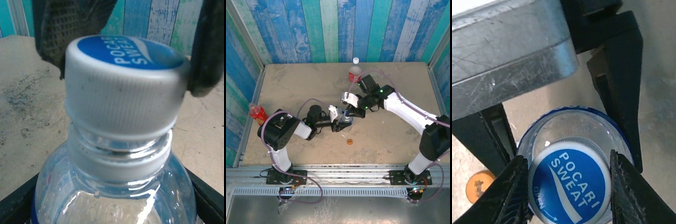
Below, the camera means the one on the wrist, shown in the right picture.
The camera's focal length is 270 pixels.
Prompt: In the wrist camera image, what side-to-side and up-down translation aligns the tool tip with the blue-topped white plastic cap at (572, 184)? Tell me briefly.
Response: 1 mm right and 2 mm down in the gripper frame.

